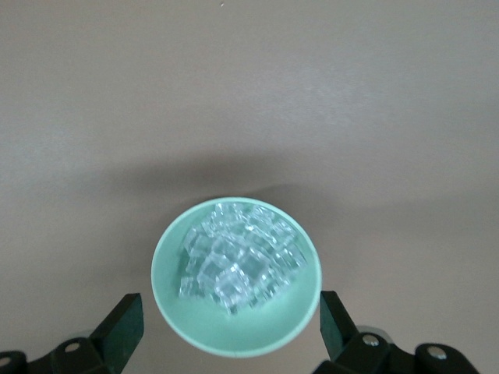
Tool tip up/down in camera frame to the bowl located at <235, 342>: Down
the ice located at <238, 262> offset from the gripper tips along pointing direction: 0.096 meters
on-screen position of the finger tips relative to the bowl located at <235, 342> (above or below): Above
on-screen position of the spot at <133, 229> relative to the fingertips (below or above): Above
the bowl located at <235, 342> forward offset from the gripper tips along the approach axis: 0.083 meters
